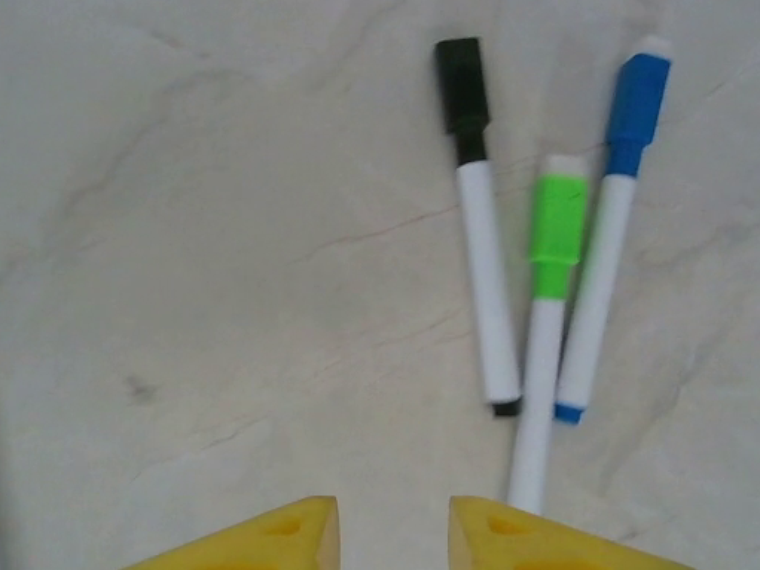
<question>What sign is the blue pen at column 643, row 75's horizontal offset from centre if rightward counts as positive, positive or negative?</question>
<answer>positive</answer>
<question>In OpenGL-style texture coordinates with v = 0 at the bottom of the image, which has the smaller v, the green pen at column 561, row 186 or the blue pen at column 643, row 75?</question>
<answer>the green pen</answer>
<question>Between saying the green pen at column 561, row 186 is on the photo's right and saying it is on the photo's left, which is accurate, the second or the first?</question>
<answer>the first</answer>
